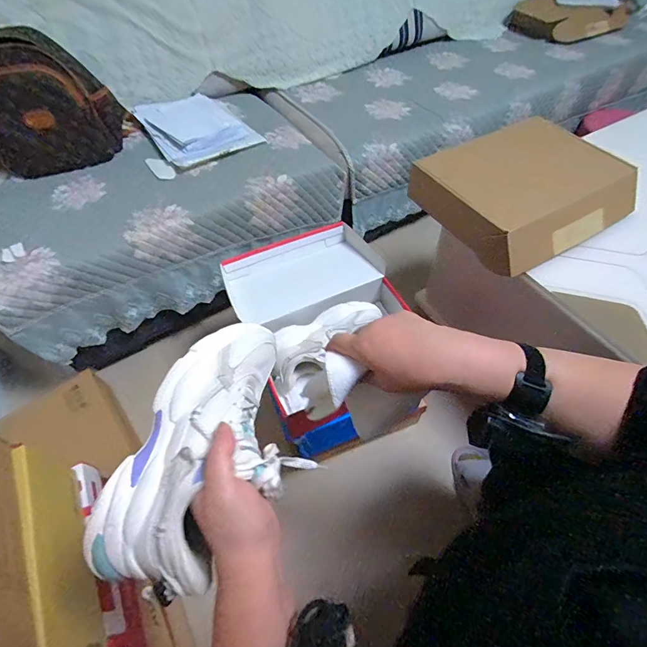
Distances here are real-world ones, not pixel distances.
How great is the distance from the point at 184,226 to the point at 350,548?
2.675 ft

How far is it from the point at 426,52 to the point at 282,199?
1013 millimetres

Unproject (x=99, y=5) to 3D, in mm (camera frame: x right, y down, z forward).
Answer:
(-598, -852, 978)

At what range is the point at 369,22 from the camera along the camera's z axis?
126.1 cm

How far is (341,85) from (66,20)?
2.562 feet

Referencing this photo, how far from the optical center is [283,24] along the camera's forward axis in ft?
3.780

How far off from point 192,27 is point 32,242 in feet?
2.581

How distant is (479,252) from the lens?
2.156 ft

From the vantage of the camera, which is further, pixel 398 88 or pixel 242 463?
pixel 398 88

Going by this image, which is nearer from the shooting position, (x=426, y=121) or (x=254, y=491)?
(x=254, y=491)

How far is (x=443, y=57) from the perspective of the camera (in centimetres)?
137.1

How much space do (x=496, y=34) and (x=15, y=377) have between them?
6.994ft

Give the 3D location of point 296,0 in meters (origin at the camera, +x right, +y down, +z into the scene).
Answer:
(-0.083, -1.045, 1.143)

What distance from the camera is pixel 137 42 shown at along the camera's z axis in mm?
1045

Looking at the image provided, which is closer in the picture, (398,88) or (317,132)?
(317,132)

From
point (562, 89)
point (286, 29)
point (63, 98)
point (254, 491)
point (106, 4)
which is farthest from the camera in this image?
point (562, 89)

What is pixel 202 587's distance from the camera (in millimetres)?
312

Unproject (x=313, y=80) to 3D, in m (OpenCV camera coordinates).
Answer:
(-0.033, -0.859, 1.257)

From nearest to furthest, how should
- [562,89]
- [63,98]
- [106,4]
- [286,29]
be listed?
1. [63,98]
2. [106,4]
3. [286,29]
4. [562,89]

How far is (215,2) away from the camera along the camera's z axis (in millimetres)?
1076

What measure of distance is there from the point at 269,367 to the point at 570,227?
0.638m

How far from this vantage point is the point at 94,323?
3.020 feet

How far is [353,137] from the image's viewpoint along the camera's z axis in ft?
3.460
